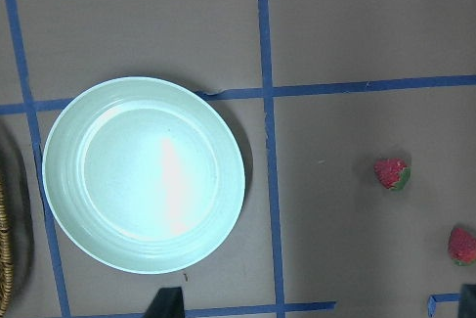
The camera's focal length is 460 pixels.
Side offset from my fingertips to the pale mint-green plate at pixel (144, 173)?
(a) right: 165 mm
(b) left: 165 mm
-> b
If the gripper moves 450 mm in the direction it points, is it still short of the pale mint-green plate, or not?
(a) Yes
(b) No
-> b
